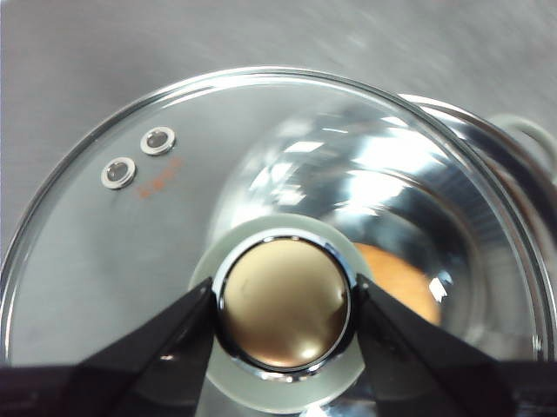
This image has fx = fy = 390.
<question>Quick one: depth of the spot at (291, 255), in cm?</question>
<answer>Somewhere near 11.3 cm.</answer>
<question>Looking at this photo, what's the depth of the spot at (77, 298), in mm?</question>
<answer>The camera is 166 mm from the spot at (77, 298).</answer>
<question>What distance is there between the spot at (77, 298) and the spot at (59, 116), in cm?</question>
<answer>Just about 32.9 cm.</answer>
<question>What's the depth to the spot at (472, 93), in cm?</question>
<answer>It's roughly 44.6 cm from the lens.</answer>
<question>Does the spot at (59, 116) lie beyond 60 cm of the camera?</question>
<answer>no</answer>
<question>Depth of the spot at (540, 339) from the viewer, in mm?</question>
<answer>About 157 mm.</answer>
